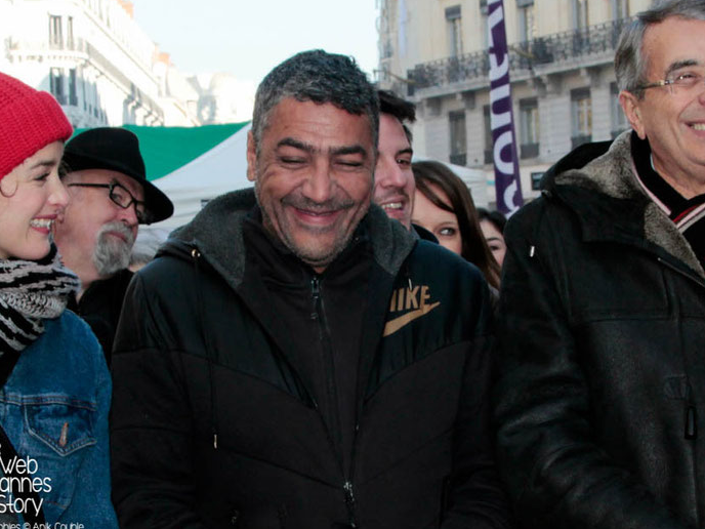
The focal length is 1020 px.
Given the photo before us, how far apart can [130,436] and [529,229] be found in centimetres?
119

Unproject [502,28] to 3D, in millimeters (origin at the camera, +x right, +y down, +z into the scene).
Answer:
(1278, -2011, 8669)

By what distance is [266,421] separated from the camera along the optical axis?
8.62 ft

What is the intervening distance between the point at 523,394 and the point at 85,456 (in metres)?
1.16

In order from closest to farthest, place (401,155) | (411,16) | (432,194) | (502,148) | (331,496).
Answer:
(331,496), (401,155), (432,194), (502,148), (411,16)

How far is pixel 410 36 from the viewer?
38156 mm

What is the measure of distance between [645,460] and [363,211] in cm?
99

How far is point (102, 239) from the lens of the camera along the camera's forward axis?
14.8 ft

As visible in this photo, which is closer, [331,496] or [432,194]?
[331,496]

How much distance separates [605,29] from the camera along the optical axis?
32760 mm

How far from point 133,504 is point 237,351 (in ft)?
1.52

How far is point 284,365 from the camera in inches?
104

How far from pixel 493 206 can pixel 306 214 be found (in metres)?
31.2

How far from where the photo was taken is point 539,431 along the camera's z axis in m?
2.59

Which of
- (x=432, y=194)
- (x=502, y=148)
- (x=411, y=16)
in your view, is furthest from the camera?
(x=411, y=16)

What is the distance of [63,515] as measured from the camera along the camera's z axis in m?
2.65

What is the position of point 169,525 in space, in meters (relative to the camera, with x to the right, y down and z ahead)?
(-0.45, 0.64, 2.54)

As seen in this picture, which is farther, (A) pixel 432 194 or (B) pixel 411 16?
(B) pixel 411 16

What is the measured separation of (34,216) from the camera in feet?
8.63

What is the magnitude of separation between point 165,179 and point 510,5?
28.7 meters

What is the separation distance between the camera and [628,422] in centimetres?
257

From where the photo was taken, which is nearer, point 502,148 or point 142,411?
point 142,411

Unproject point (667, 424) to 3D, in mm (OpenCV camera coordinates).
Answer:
(787, 401, 2537)
